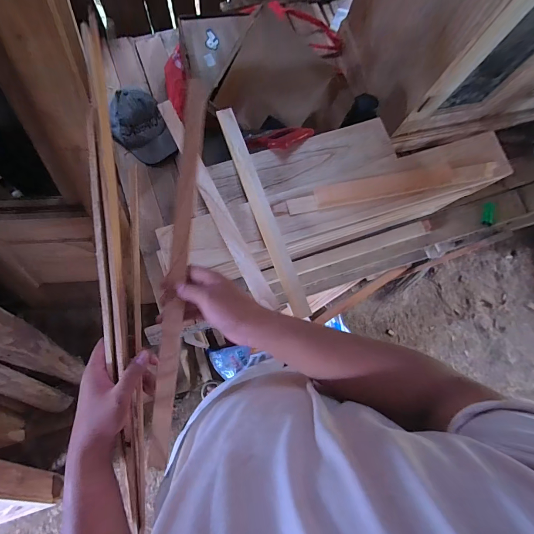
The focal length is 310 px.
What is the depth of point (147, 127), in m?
0.877
